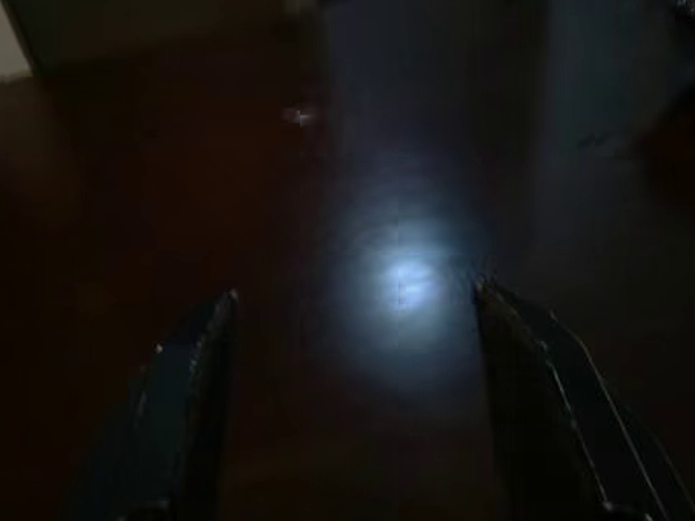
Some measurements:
what is distance of the spot at <478, 112> to the camera
Answer in millimeters. -> about 402 millimeters
The spot at <408, 142> is how far from the camera? Answer in millimeters. -> about 384 millimeters
How far apart, point to point, are the spot at <300, 323> and the spot at <478, 112>? Answer in millimeters. -> about 207 millimeters
How much is the distance from the spot at <168, 388> to the spot at <408, 142>? Answer in millimeters. -> about 323 millimeters
Is the spot at <352, 297> less than 100 millimeters out from the lens? Write 1 for yes and 0 for no. -> 0
